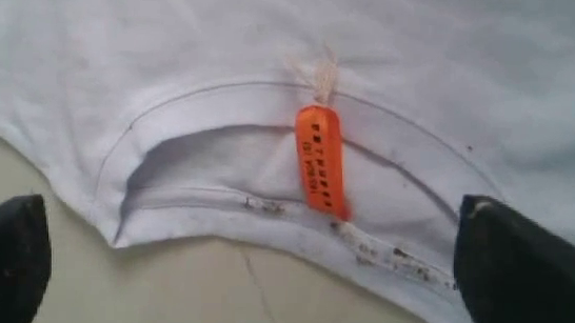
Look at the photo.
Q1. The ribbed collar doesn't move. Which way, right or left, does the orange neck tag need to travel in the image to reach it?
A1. Left

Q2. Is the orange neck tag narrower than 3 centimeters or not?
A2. Yes

